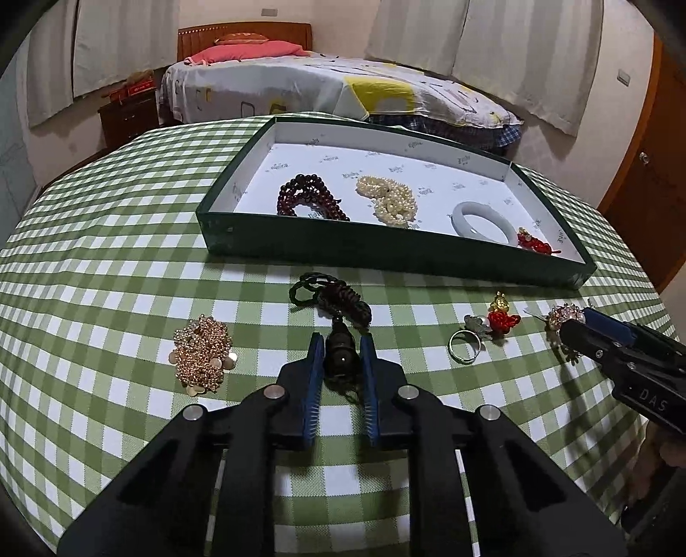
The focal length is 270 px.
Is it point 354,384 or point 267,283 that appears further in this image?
point 267,283

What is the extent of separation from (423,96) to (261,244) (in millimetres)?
669

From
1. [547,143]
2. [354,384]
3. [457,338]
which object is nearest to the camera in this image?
[354,384]

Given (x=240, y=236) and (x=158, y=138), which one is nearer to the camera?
(x=240, y=236)

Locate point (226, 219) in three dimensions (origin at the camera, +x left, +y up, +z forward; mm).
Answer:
(66, 33, 138)

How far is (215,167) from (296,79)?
423 mm

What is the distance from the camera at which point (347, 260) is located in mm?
164

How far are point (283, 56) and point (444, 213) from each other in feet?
6.99

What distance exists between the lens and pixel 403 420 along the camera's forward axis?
2.64 inches

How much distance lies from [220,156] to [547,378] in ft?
1.22

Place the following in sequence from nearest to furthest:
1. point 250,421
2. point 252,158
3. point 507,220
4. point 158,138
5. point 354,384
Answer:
point 250,421 → point 354,384 → point 252,158 → point 507,220 → point 158,138

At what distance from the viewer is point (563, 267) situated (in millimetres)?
162

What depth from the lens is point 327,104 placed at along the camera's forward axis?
46.0 cm

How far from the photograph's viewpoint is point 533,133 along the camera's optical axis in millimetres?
1143

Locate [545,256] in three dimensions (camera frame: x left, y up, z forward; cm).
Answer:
(-15.0, 1.6, 15.4)

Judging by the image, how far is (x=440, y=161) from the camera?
1.011 feet

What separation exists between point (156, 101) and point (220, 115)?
4.572 ft

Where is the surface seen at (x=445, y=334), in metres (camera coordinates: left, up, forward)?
(-0.060, -0.033, 0.144)

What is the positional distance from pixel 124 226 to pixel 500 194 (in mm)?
416

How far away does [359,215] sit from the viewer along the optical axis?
0.676ft

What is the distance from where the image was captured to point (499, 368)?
131 mm

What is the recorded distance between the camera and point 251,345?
0.13 metres

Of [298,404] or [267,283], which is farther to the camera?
[267,283]
